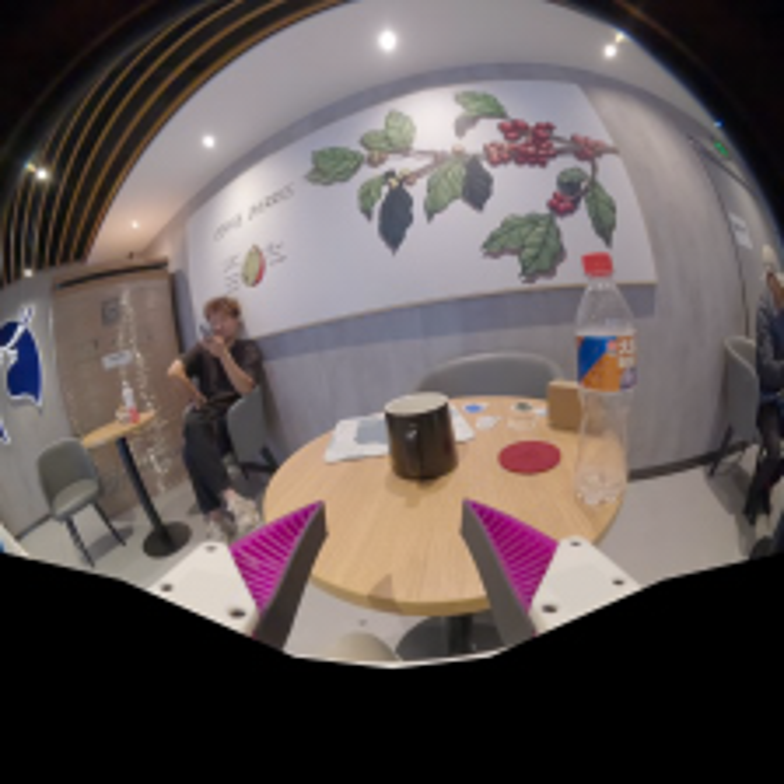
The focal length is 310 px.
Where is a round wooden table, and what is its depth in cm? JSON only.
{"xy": [351, 533], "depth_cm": 31.8}
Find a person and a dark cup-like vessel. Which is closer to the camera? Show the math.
Person: at (225, 379), depth ≈ 179.1 cm
Dark cup-like vessel: at (418, 439), depth ≈ 39.3 cm
Compare the depths: 39.3 < 179.1
Answer: dark cup-like vessel
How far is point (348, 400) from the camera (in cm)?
177.8
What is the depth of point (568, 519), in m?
0.260
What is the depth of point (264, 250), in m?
1.600
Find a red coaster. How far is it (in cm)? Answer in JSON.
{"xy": [530, 456], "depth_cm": 40.2}
